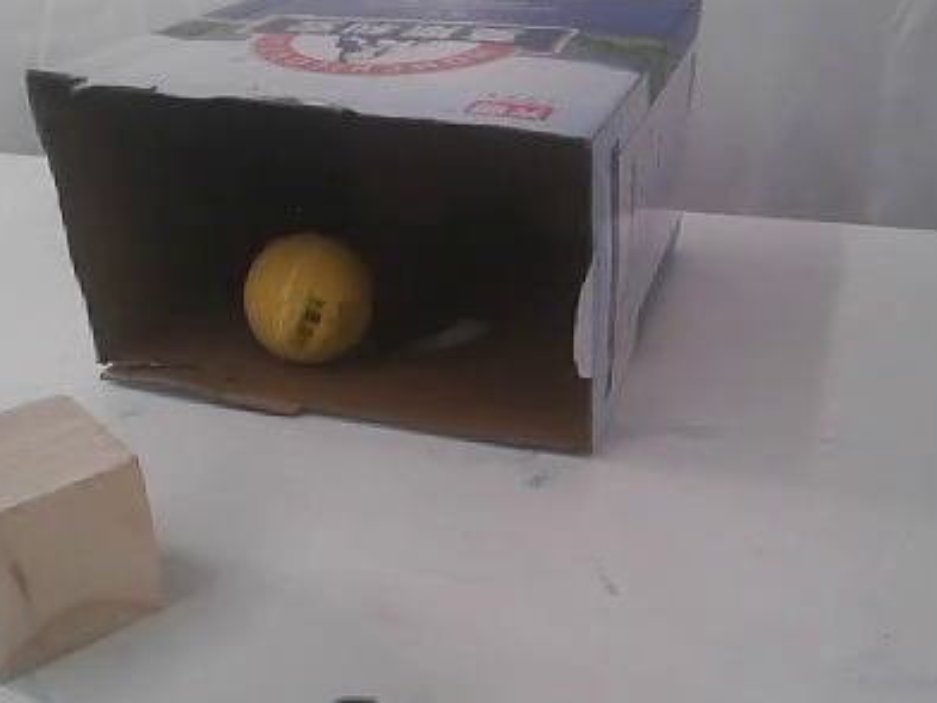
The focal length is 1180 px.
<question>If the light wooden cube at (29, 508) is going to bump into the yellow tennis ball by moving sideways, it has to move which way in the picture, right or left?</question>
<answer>right</answer>
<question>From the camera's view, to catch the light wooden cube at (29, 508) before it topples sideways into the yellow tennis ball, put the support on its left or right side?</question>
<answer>right</answer>
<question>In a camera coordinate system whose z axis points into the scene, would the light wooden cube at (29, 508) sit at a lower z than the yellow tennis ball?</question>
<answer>yes</answer>
